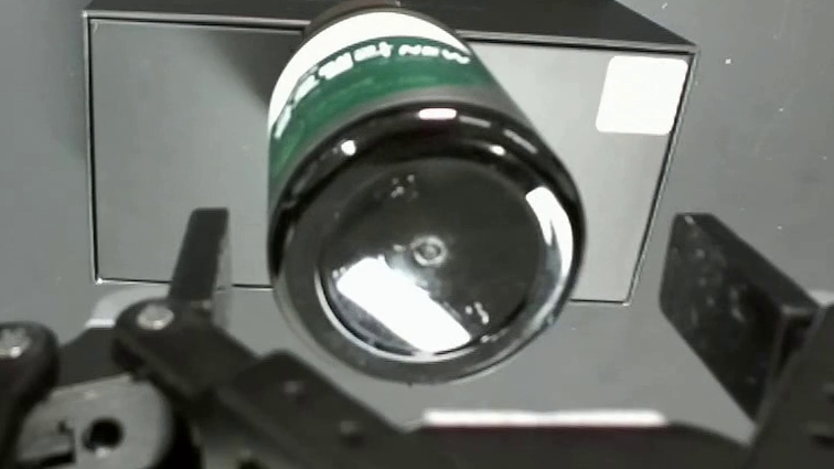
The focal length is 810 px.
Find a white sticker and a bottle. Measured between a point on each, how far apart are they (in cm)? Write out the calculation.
White sticker: pixel (642, 91), depth ~ 26.7 cm
Bottle: pixel (426, 236), depth ~ 15.0 cm
Gap across the image ~ 9.6 cm
Depth gap = 26.7 - 15.0 = 11.7 cm
Straight-line distance = sqrt(gap across the image**2 + depth gap**2) = sqrt(9.6**2 + 11.7**2) = 15.1 cm
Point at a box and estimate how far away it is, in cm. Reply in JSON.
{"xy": [191, 32], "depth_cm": 25.5}
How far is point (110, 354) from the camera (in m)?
0.11
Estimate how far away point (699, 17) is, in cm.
33.7
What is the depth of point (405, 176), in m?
0.15
